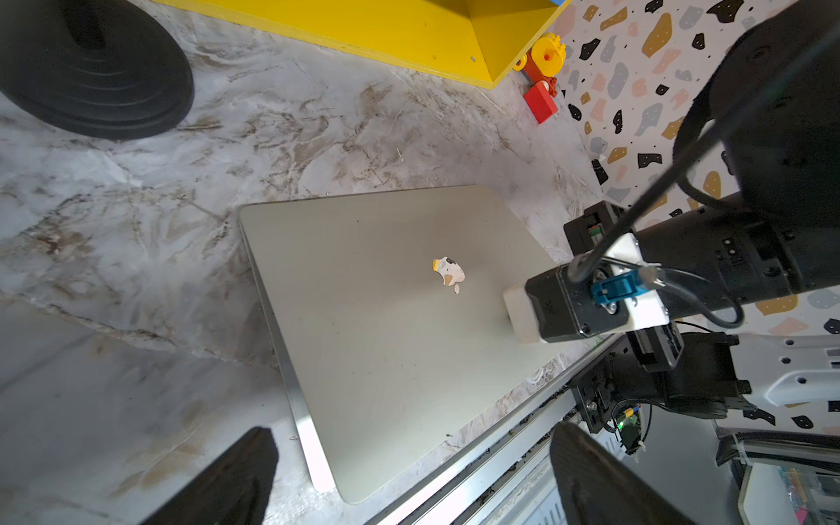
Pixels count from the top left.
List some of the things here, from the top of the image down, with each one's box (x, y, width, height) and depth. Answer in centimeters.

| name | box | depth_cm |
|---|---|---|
| yellow box | [158, 0, 414, 88] | 47.6 |
| yellow toy | [531, 33, 36, 44] | 51.8 |
| red toy block | [524, 80, 34, 44] | 52.4 |

